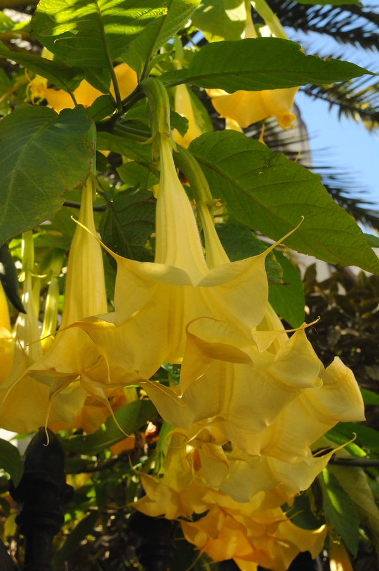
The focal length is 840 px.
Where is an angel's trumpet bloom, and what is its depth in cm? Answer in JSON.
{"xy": [74, 341], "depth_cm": 67.8}
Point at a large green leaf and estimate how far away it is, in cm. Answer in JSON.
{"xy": [260, 66], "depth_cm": 82.4}
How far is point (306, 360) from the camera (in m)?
0.65
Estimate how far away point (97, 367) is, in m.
0.66
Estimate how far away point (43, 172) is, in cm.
71.5
